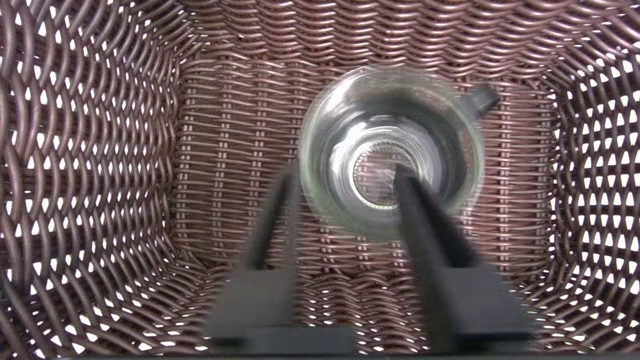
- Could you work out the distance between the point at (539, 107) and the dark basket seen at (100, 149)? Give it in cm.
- 24.5 cm
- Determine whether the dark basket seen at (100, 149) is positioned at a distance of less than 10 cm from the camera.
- nope
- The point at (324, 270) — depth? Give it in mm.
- 191 mm
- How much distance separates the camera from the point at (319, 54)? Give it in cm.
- 18.8 cm
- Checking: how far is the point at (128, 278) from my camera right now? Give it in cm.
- 15.0 cm
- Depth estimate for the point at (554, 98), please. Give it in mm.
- 200 mm
